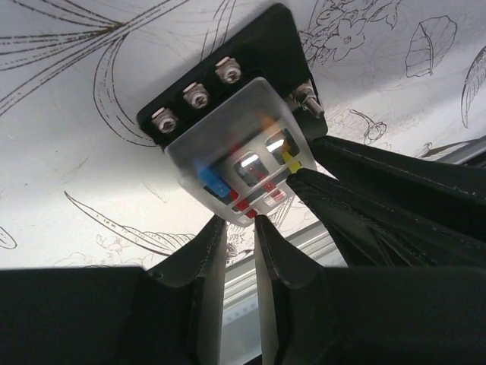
Query: Teleop here, how wide is the pale translucent cover at (233, 160) so I can set the jaws? Use mm.
Result: 50 millimetres
